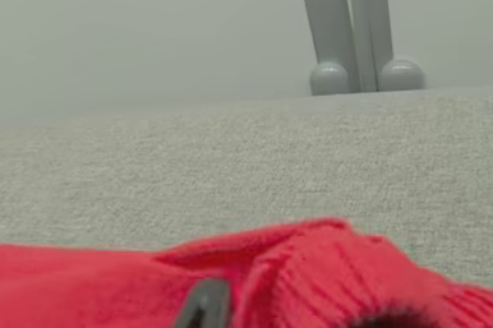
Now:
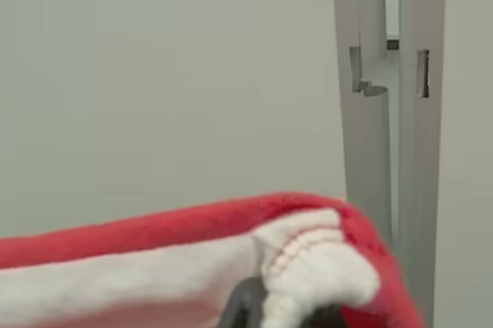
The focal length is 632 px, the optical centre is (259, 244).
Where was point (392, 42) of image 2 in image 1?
out of view
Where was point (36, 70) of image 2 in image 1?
out of view
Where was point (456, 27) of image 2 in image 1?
out of view
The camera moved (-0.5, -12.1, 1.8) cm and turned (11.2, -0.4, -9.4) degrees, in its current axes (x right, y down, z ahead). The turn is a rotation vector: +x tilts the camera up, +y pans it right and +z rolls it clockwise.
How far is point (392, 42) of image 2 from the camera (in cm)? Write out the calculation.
Match in image 1: out of view, so can't triangulate
Estimated depth ≈ 45.0 cm
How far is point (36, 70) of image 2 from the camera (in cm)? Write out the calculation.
Match in image 1: out of view, so can't triangulate
Estimated depth ≈ 57.9 cm
